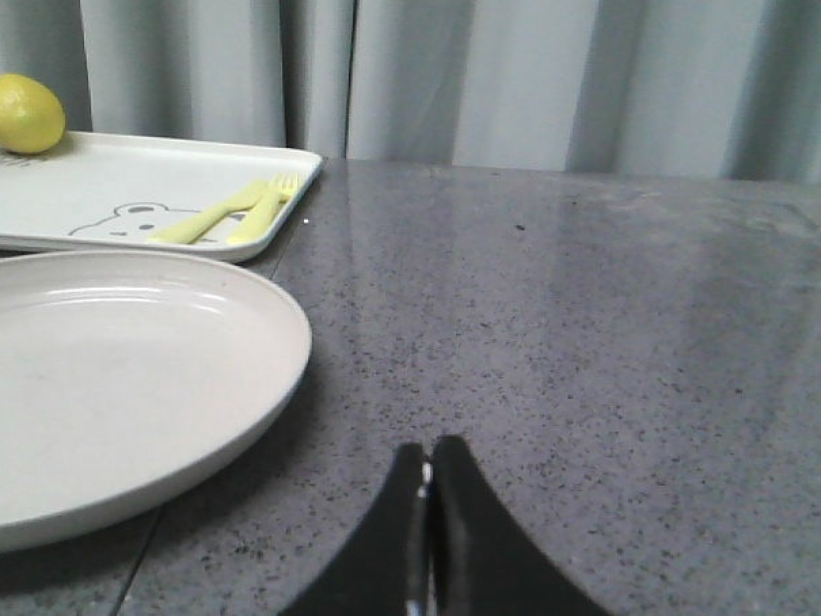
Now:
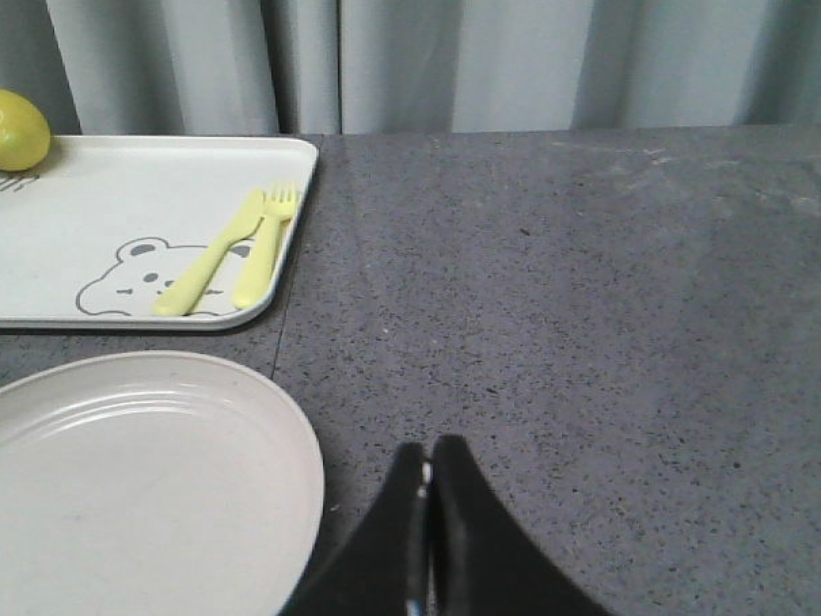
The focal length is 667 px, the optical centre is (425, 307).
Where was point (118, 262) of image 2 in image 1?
[115, 215]
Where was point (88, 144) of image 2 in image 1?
[99, 141]
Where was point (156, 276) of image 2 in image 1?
[152, 226]
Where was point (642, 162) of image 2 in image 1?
[632, 194]
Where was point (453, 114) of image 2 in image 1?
[454, 156]
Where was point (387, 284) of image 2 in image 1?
[383, 249]
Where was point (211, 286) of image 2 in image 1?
[205, 237]
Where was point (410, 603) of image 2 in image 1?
on the gripper
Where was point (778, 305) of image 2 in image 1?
[771, 288]
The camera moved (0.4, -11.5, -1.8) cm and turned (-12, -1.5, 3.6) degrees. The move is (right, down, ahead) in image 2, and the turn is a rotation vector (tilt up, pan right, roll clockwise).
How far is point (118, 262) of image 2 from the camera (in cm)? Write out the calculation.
In image 1: (115, 215)
Lens distortion: small
With the camera's turn undone = (115, 215) rotated by (12, 1.5, -3.6) degrees = (112, 89)
Disparity in y = 89 - 262 = -173 px
Pixels from centre = 89 - 307 = -218 px
Depth = (focal length · move down - pixels from centre · move ahead) / disparity = (667 · (-11.5) - (-218) · (-1.8)) / (-173) = (-7670.5 - 392.4) / (-173) = -8062.9 / (-173) = 46.6 cm
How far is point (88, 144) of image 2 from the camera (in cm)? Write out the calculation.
In image 1: (99, 141)
Lens distortion: small
With the camera's turn undone = (99, 141) rotated by (12, 1.5, -3.6) degrees = (82, 8)
Disparity in y = 8 - 144 = -136 px
Pixels from centre = 8 - 307 = -299 px
Depth = (focal length · move down - pixels from centre · move ahead) / disparity = (667 · (-11.5) - (-299) · (-1.8)) / (-136) = (-7670.5 - 538.2) / (-136) = -8208.7 / (-136) = 60.4 cm
